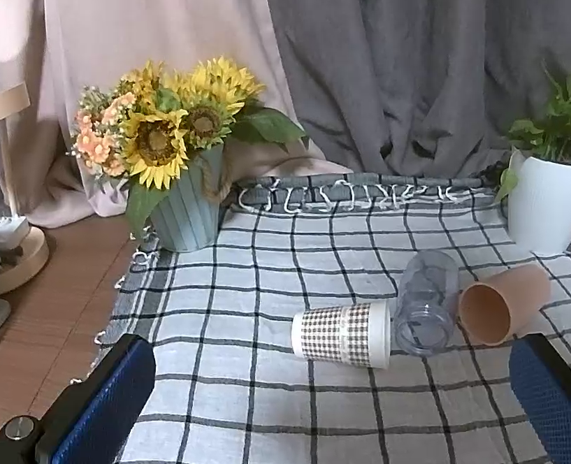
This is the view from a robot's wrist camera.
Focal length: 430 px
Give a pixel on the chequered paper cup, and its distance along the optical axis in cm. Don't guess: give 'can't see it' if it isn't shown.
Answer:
<342, 334>, 40.5cm
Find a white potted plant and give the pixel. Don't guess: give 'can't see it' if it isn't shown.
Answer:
<551, 196>
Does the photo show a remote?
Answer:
no
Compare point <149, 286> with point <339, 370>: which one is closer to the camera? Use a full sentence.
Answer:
Of point <149, 286> and point <339, 370>, nearest the camera position is point <339, 370>.
